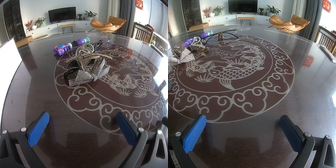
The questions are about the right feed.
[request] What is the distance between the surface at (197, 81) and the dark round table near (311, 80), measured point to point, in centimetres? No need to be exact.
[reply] 25 centimetres
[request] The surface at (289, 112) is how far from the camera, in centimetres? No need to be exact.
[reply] 12 centimetres
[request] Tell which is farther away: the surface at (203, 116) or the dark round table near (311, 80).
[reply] the dark round table near (311, 80)
